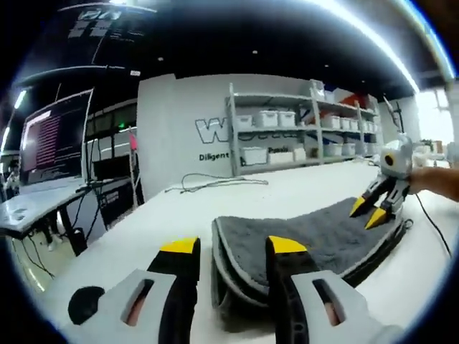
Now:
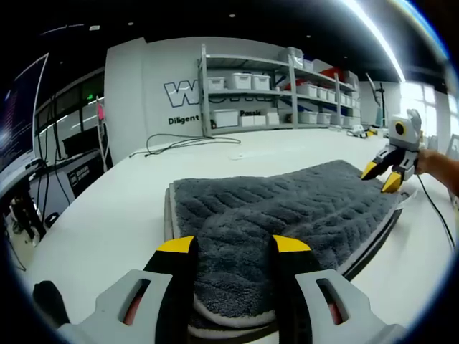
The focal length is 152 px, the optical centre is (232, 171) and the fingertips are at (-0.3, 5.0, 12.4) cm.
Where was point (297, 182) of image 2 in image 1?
[311, 220]
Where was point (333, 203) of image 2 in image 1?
[336, 236]
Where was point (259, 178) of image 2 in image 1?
[283, 219]
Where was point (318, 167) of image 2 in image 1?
[332, 206]
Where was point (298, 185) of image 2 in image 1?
[310, 223]
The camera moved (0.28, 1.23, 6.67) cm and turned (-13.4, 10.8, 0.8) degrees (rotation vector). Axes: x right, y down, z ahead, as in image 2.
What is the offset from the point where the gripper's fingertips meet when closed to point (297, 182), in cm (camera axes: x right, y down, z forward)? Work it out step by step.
Match in image 1: (311, 220)
Lens distortion: too large to triangulate
Estimated depth ≈ 18.6 cm
Right of the camera ≈ 8.6 cm
Down from the camera ≈ 1.4 cm
Offset = (right, down, depth) - fingertips = (8.6, 1.4, 18.6) - (-0.3, 5.0, 12.4) = (8.9, -3.6, 6.2) cm
Would the fingertips close on that exact spot? no
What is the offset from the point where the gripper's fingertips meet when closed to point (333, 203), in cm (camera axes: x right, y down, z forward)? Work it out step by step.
Match in image 1: (336, 236)
Lens distortion: too large to triangulate
Estimated depth ≈ 13.7 cm
Right of the camera ≈ 11.0 cm
Down from the camera ≈ 3.5 cm
Offset = (right, down, depth) - fingertips = (11.0, 3.5, 13.7) - (-0.3, 5.0, 12.4) = (11.3, -1.5, 1.3) cm
Would the fingertips close on that exact spot? no
